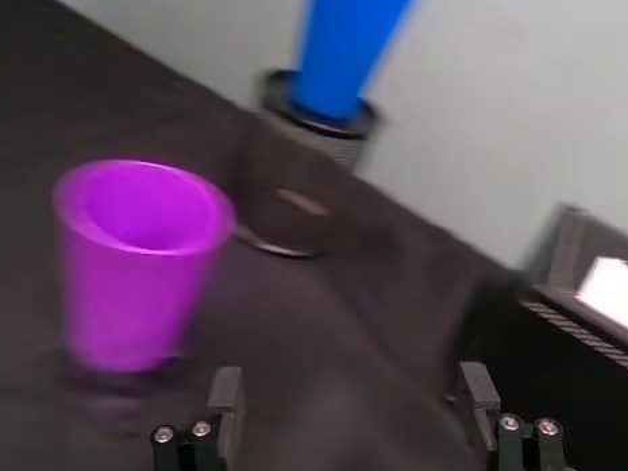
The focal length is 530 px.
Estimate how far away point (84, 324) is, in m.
0.23
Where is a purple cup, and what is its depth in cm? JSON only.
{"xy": [143, 226], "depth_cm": 25.8}
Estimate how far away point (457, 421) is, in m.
0.29
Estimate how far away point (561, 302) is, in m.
0.25
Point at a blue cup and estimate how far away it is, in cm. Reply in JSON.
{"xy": [359, 3], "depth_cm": 28.3}
